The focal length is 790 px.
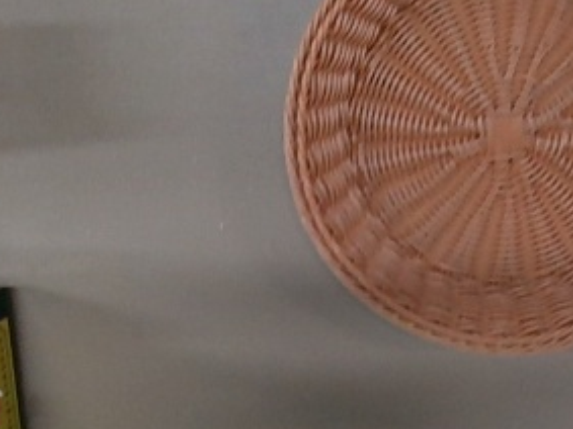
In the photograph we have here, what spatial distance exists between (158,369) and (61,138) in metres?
0.190

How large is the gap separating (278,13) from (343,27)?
0.068 meters

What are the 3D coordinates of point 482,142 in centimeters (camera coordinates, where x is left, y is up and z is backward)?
(-13.8, 5.1, -54.6)

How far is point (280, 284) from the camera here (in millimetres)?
607

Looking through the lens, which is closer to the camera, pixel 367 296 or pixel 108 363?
pixel 367 296

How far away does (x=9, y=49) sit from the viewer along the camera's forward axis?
0.629m

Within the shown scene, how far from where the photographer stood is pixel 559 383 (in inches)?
22.24

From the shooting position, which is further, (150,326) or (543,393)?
(150,326)

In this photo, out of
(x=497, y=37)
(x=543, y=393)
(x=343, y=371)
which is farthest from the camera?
(x=343, y=371)

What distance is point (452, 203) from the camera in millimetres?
556

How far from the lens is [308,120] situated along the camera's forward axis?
533 mm

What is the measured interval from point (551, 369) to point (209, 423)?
276 mm

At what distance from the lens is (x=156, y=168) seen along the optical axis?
616 mm

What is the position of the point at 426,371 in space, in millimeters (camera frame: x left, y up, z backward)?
(-106, -120, -589)

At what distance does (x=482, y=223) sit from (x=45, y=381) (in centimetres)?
37.4

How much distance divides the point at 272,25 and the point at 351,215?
0.478 ft

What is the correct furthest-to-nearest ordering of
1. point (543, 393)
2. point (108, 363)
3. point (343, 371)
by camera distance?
point (108, 363), point (343, 371), point (543, 393)

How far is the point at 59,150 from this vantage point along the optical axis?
0.632 metres

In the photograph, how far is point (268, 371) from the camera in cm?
62.0

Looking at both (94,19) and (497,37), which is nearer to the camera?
(497,37)

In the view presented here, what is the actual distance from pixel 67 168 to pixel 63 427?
213mm

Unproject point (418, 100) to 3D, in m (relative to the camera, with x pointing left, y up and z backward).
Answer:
(-0.093, 0.080, -0.552)

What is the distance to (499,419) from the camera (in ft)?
1.905
